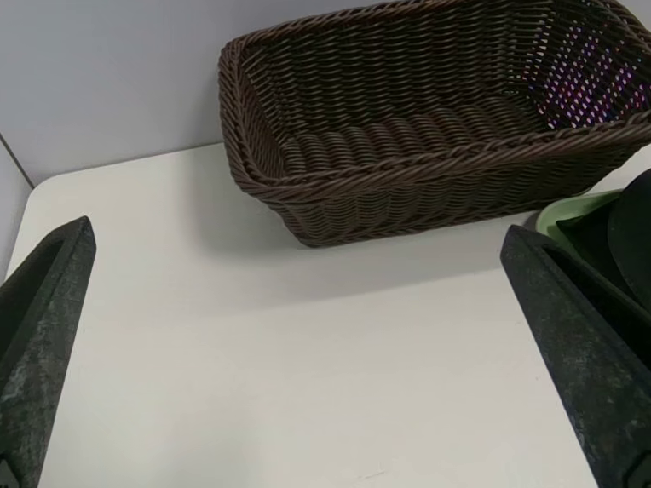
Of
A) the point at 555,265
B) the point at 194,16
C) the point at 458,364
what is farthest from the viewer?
the point at 194,16

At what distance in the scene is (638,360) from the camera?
0.088 m

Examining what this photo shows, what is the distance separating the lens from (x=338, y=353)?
14.86 inches

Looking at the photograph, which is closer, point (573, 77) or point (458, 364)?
point (458, 364)

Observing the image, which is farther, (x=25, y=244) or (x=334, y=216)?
(x=25, y=244)

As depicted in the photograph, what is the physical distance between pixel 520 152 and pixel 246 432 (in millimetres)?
241

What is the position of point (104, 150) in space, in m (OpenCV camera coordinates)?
(-0.220, -0.093, 0.523)

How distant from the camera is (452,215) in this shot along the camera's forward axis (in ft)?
1.411

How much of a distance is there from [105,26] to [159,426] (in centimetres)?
32.1

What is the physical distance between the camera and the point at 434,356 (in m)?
0.371

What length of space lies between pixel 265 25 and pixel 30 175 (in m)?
0.283

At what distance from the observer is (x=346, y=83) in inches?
19.44

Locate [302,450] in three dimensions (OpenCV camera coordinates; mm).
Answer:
(-14, 126, 335)

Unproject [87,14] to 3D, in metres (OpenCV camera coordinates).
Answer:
(-0.193, -0.187, 0.425)

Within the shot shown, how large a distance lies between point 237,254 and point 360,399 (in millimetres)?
157

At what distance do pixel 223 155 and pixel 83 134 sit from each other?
138mm

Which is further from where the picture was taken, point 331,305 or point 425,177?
point 331,305

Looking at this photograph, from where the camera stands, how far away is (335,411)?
35.0 centimetres

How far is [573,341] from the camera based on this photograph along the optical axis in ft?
0.327

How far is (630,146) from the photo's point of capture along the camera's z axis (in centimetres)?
37.3

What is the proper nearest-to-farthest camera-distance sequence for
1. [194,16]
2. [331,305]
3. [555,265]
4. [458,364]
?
[555,265] < [458,364] < [331,305] < [194,16]

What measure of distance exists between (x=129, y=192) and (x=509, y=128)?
1.135ft

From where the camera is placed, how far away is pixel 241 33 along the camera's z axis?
0.463 meters
